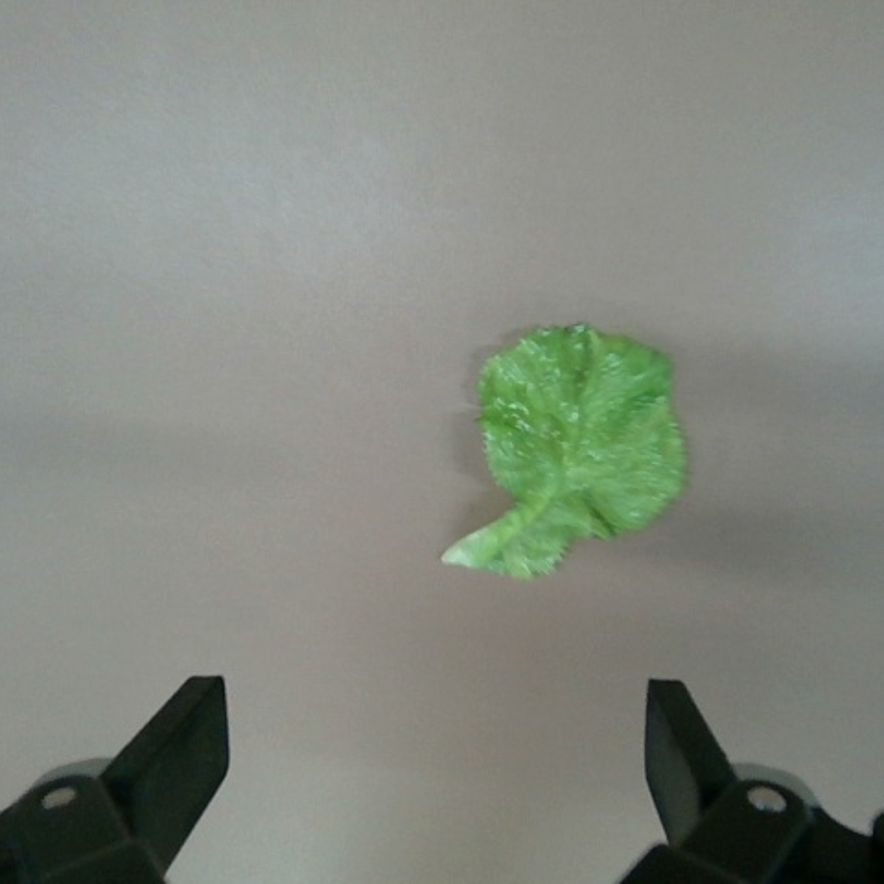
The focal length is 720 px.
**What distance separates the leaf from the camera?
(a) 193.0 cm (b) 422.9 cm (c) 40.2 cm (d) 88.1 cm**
(c) 40.2 cm

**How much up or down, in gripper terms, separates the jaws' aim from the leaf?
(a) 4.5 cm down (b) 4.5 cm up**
(b) 4.5 cm up

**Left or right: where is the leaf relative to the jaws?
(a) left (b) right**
(b) right

